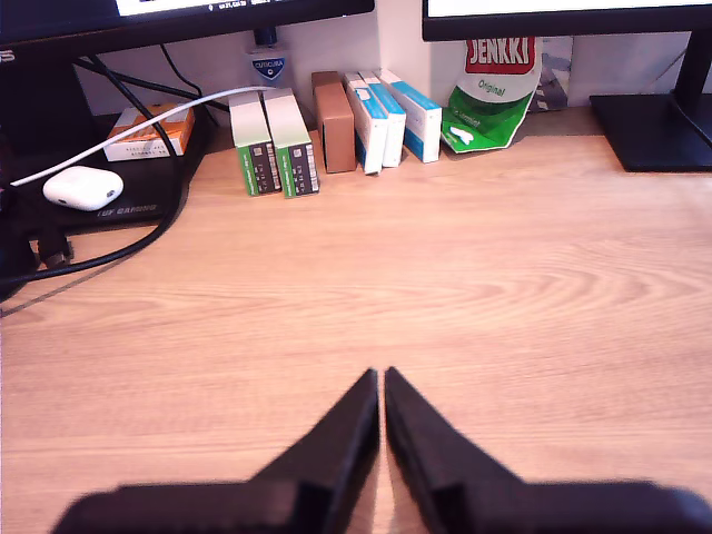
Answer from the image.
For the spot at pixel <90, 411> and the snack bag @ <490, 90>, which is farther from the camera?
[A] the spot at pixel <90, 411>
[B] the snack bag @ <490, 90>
[B]

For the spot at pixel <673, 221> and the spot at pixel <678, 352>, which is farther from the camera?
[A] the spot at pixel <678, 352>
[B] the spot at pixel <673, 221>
[B]

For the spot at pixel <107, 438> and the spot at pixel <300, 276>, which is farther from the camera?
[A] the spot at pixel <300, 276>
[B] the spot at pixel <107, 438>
[A]

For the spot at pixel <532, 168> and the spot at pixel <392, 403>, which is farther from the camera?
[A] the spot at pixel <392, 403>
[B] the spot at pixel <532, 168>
[B]

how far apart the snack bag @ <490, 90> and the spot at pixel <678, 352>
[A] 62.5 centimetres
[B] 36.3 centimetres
[B]

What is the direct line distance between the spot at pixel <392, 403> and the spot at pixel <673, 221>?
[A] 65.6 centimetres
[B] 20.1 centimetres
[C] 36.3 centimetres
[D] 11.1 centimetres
[C]

